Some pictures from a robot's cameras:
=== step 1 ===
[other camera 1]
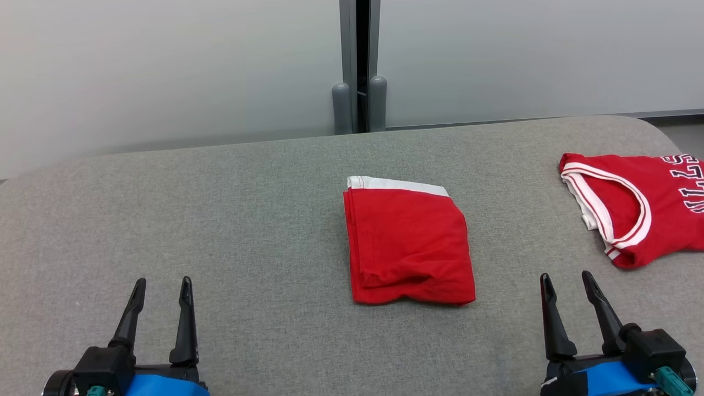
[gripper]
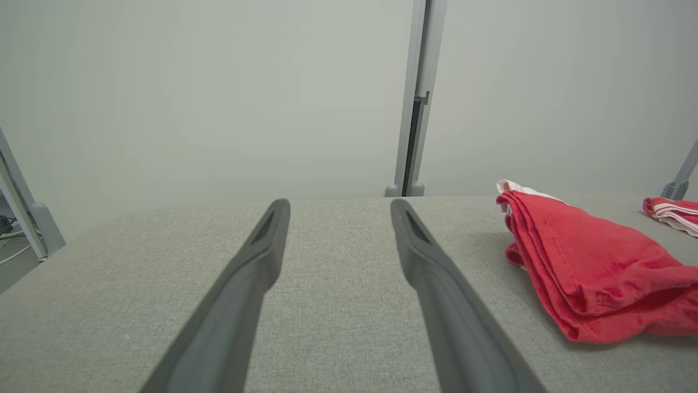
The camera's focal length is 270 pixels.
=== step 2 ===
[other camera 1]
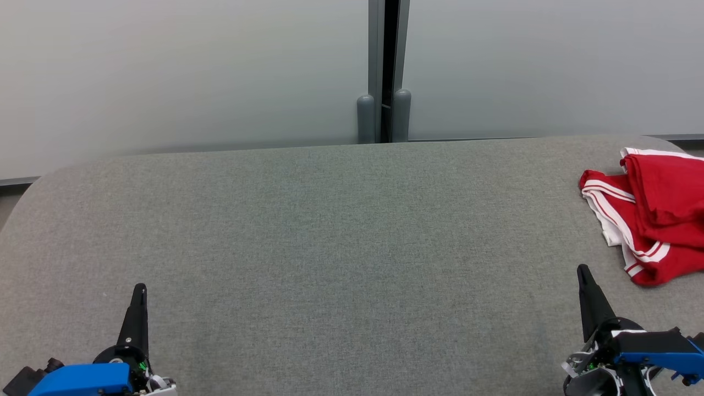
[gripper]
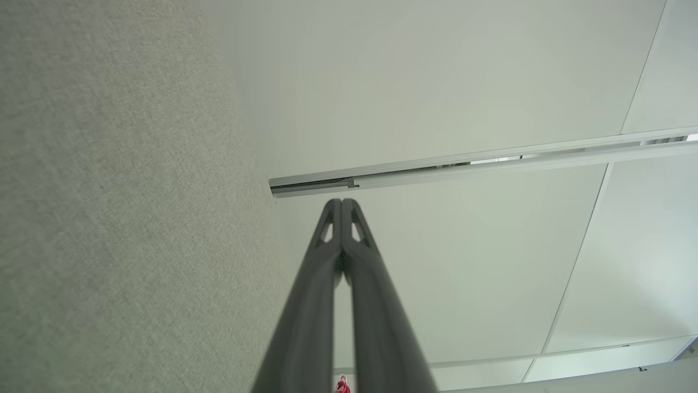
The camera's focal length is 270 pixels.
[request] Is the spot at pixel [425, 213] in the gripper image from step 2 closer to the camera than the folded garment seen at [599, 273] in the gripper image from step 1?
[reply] No
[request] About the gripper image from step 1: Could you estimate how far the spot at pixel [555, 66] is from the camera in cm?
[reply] 71.7
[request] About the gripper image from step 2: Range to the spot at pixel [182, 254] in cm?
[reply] 20.6
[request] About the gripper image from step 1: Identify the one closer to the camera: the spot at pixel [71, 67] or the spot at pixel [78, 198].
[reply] spot at pixel [71, 67]
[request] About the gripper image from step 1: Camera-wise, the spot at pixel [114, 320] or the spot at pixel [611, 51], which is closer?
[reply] spot at pixel [114, 320]
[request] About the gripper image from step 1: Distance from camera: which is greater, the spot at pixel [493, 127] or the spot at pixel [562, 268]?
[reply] spot at pixel [493, 127]
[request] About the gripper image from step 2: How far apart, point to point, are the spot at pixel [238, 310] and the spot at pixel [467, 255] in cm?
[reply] 87.8
